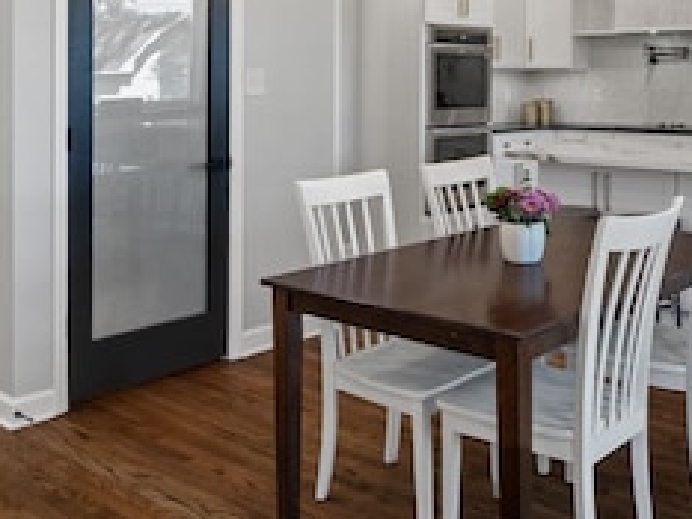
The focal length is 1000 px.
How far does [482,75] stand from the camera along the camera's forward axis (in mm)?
6609

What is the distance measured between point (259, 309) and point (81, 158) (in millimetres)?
1207

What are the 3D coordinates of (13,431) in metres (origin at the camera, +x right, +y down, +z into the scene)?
(-1.20, 0.61, 3.82)

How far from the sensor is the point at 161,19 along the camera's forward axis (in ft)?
13.7

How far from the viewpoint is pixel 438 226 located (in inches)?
146

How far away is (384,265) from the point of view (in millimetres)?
2972

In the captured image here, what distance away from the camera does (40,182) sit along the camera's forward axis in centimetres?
384

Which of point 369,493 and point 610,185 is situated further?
point 610,185

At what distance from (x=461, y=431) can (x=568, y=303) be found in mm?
431

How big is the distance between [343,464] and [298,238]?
174 cm

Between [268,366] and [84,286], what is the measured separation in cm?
94

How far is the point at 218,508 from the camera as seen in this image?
3.13 metres

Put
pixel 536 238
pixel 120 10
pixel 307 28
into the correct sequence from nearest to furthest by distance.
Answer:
pixel 536 238 < pixel 120 10 < pixel 307 28

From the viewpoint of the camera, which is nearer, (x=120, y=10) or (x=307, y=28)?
(x=120, y=10)

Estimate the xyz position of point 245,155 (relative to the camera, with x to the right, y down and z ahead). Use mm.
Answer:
(-457, -486, 4575)

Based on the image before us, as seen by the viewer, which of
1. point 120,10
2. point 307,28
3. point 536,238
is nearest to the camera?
point 536,238

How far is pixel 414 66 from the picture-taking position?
6.20 metres

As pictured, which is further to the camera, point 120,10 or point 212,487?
point 120,10

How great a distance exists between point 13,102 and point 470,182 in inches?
69.4

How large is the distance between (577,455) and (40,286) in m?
2.31

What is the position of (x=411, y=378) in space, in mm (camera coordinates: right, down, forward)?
(186, 319, 2809)

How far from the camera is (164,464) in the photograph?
3485 millimetres

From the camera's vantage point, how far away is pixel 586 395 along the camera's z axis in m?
2.36
